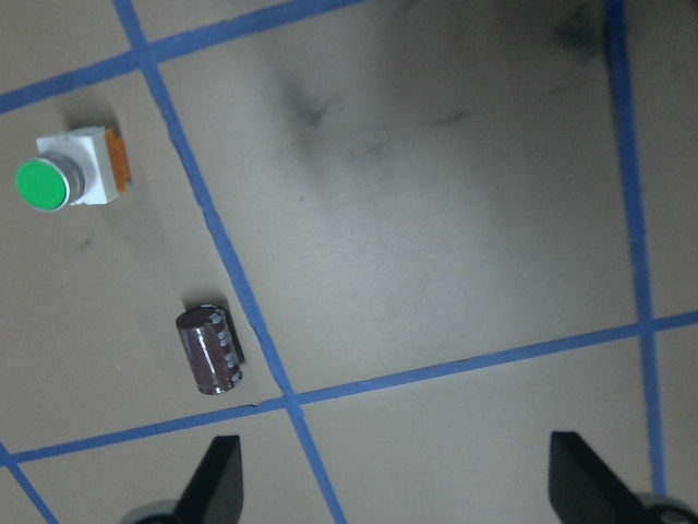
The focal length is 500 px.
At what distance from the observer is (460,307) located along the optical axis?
32.2 centimetres

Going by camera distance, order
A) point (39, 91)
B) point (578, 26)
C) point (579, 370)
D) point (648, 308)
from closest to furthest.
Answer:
point (578, 26), point (39, 91), point (648, 308), point (579, 370)

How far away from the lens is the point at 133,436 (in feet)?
1.24

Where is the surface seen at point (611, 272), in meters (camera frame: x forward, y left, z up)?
(0.307, -0.157, -0.007)

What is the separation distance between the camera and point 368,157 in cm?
28.9

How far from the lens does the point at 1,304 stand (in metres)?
0.34

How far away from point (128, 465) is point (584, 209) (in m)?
0.38

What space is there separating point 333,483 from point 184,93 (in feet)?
0.96

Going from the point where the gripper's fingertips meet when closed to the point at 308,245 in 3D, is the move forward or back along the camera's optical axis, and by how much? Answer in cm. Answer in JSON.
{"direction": "forward", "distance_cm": 15.2}

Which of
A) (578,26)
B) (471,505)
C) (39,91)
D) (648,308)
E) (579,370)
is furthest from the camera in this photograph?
(471,505)

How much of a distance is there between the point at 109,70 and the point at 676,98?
0.31 metres

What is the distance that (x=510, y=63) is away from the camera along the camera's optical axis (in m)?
0.27

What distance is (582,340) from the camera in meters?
0.33

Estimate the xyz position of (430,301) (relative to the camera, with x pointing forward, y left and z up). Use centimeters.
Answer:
(32.2, -4.9, -2.6)

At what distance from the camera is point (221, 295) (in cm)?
32.9

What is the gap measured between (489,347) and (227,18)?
0.25 meters

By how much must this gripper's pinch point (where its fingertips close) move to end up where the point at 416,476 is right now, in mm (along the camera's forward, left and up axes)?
(218, -35, -103)

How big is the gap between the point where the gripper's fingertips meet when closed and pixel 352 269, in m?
0.17

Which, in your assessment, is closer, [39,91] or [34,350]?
[39,91]

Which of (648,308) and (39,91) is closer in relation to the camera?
(39,91)

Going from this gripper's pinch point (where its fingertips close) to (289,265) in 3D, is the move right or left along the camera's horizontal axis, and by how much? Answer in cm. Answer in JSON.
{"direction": "left", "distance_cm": 5.2}

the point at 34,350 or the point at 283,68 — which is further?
the point at 34,350

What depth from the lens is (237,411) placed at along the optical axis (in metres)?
0.36

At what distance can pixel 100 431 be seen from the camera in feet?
1.24

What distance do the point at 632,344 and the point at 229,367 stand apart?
259 millimetres

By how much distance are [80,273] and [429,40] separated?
0.26m

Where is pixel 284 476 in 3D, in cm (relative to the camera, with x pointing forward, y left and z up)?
(38.6, 5.3, -16.5)
